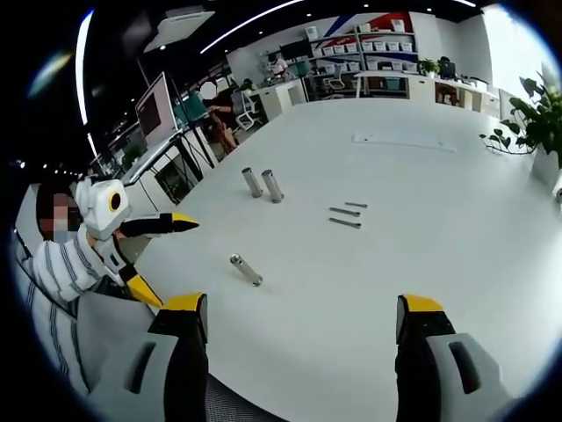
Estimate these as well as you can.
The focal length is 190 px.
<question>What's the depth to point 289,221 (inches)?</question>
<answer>12.4 inches</answer>
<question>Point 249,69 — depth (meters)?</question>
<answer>4.134 meters</answer>
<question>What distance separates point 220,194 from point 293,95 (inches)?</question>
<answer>142.3 inches</answer>
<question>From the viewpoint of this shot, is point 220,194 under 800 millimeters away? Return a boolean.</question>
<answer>true</answer>
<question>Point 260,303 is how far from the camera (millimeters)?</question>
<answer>225 millimeters</answer>
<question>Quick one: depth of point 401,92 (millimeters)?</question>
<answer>3133 millimeters</answer>
